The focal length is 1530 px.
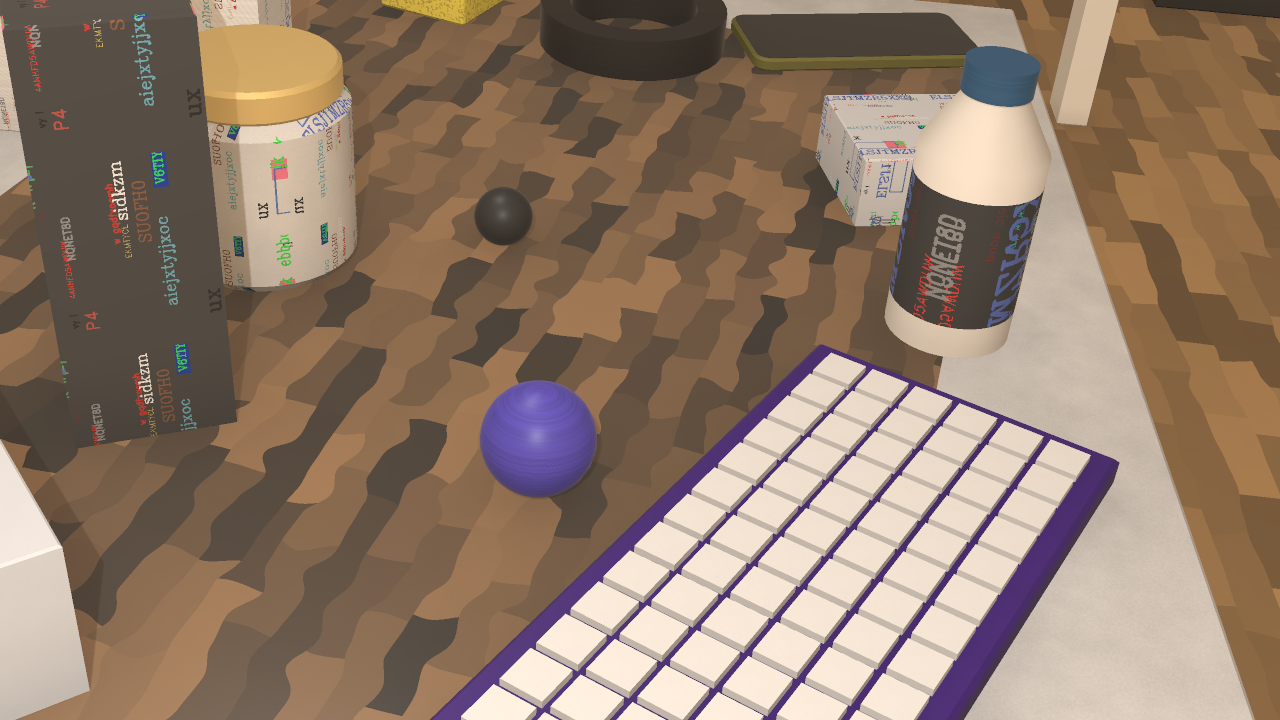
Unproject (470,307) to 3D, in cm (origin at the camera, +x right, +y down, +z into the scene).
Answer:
(-7.4, -2.3, 66.8)

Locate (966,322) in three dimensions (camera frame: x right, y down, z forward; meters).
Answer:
(0.139, -0.016, 0.651)

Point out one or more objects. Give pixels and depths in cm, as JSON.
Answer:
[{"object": "phone", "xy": [851, 41], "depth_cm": 92.6}, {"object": "ball", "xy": [538, 438], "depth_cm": 53.7}]

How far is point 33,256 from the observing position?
2.222 feet

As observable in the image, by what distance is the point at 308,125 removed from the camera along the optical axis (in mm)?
631

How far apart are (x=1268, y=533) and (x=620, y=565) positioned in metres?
1.716

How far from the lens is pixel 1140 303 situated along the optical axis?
246.8cm

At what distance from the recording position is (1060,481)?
22.30 inches

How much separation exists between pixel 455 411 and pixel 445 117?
265 mm

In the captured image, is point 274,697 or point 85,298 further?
point 85,298

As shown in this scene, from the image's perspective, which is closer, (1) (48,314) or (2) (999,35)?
(1) (48,314)

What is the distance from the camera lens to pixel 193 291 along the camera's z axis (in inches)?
21.66

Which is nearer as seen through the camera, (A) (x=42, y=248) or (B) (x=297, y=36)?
(A) (x=42, y=248)

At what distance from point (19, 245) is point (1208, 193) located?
8.261ft

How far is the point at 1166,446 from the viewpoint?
7.050ft

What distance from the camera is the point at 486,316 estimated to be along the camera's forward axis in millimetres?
663

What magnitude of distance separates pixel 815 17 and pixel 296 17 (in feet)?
1.044

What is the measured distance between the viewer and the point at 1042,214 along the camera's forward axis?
77.6 cm
